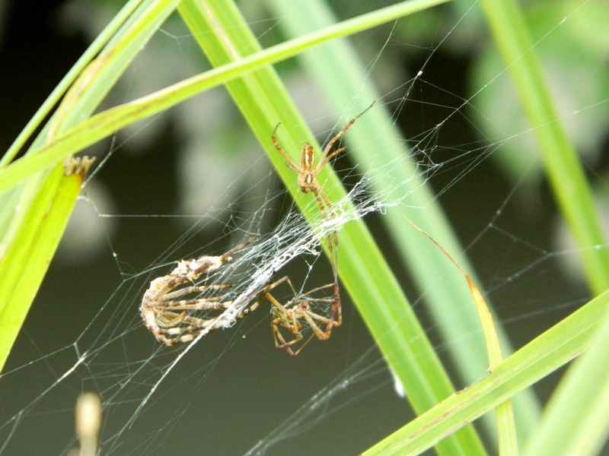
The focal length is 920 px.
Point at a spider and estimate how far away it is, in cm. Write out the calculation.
Location: (314, 170)
Edges: (312, 146), (335, 266)
Apparent size = sqrt((335 - 312)**2 + (266 - 146)**2) = 122 px
Actual size ~ 1.8 cm
Depth = focal length * actual size / apparent size = 920 * 1.8 / 122 = 13.6 cm
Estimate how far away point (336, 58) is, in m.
0.125
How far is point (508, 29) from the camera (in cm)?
12.4
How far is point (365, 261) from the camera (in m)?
0.122
